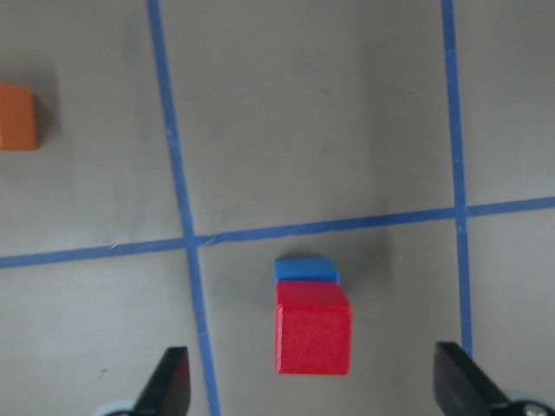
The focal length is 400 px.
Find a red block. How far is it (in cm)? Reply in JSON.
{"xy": [313, 309], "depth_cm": 25.9}
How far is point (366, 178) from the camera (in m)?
0.344
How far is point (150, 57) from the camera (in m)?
0.325
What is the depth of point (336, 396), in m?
0.370
